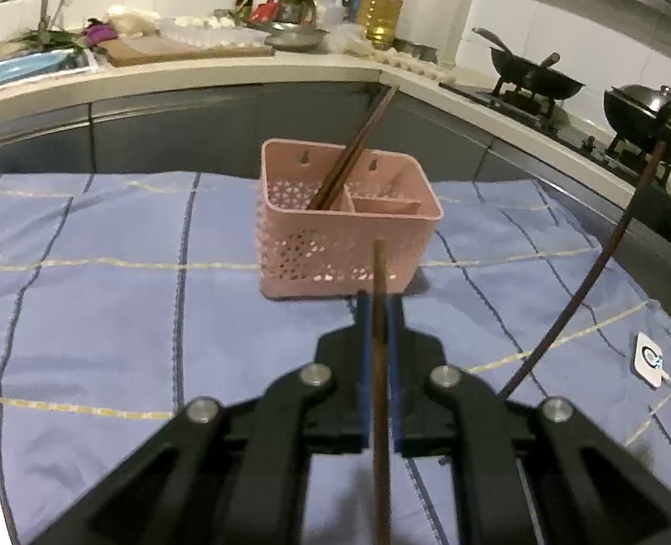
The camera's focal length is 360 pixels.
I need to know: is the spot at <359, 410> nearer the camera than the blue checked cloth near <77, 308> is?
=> Yes
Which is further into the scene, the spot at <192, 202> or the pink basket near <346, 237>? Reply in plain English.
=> The spot at <192, 202> is farther.
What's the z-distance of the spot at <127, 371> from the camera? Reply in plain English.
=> About 245 mm from the camera.
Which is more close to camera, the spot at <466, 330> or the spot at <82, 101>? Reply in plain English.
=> Closer: the spot at <466, 330>
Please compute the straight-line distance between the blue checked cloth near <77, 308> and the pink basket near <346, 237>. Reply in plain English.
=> Roughly 256 mm.
